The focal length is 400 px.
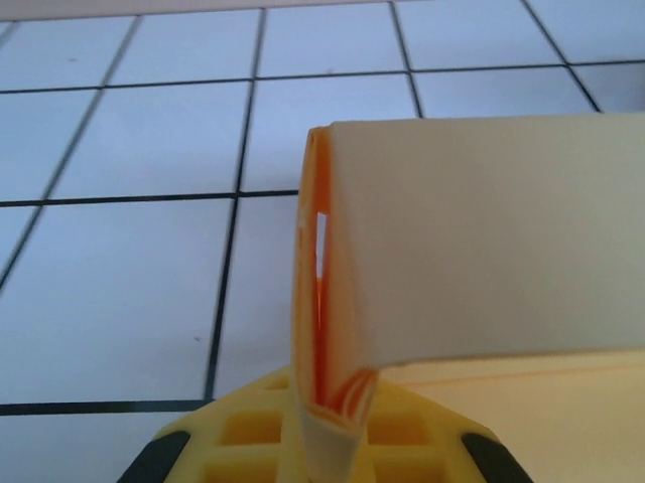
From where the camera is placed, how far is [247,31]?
292mm

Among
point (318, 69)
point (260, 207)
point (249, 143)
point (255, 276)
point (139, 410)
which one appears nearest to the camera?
point (139, 410)

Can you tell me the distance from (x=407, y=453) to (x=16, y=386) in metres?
0.156

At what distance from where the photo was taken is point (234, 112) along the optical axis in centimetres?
23.7

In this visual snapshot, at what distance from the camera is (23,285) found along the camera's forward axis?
173 mm

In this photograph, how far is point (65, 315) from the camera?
16.3 centimetres

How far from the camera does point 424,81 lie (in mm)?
247

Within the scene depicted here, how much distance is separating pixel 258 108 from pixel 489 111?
134 millimetres

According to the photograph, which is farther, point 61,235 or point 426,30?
point 426,30

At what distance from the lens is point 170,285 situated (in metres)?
0.170

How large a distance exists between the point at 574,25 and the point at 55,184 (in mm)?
348

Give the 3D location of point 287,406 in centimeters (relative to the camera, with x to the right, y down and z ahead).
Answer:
(-0.6, 3.0, 7.3)

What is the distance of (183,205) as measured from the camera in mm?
195

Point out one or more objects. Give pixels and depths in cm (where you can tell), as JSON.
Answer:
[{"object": "paper box", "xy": [484, 242]}, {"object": "white-tiled desk", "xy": [121, 292], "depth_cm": 16.9}]

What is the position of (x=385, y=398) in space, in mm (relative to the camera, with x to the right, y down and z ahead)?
(12, 29, 74)

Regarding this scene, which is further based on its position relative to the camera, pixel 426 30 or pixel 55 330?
pixel 426 30

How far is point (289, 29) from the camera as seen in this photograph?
0.291m

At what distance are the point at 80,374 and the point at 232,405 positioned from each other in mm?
107
